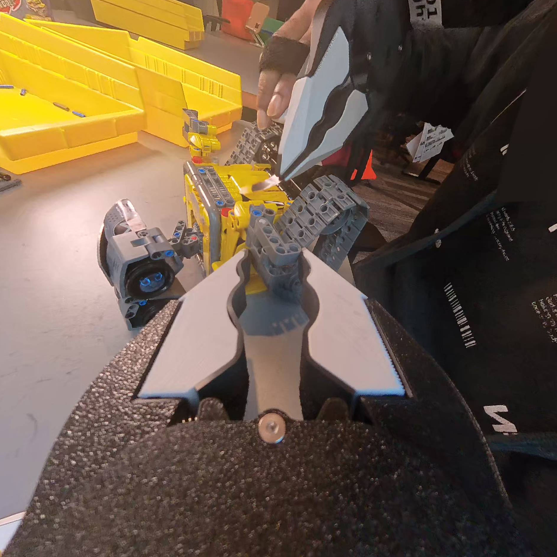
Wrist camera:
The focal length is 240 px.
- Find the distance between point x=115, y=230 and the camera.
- 6.3 inches
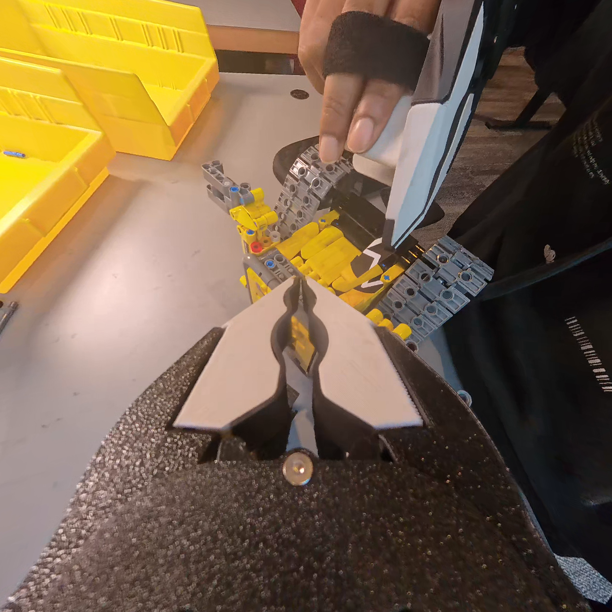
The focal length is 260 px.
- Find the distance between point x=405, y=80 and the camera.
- 4.7 inches
